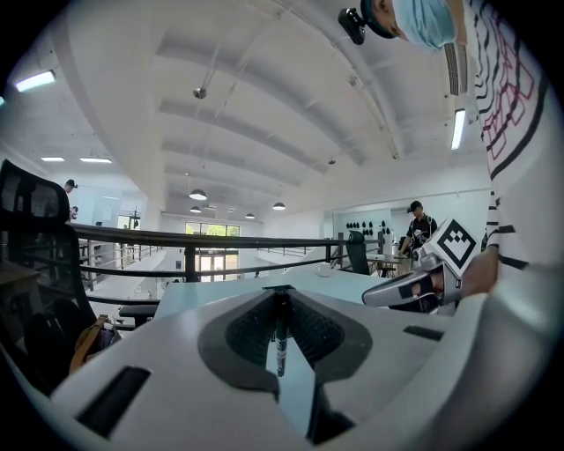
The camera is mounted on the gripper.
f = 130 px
Question: What's the camera's distance to the dark pen at (280, 339)?
Answer: That's 0.3 ft.

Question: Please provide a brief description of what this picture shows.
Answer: A wide-angle view from a gripper shows a pale table beside a railing in a bright white indoor space, with people nearby and in the background.

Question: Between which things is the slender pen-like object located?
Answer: It is between the two dark jaws of the gripper.

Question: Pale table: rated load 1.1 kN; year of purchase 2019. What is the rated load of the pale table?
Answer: 1.1 kN

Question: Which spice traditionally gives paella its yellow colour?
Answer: Saffron

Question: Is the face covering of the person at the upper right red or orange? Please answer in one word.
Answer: Blue

Question: The spot at pixel (286, 200) closer than 10 ft to the lens? Return a boolean.
Answer: False

Question: depth from camera for the spot at pixel (376, 200)
Answer: It's about 13.2 ft away.

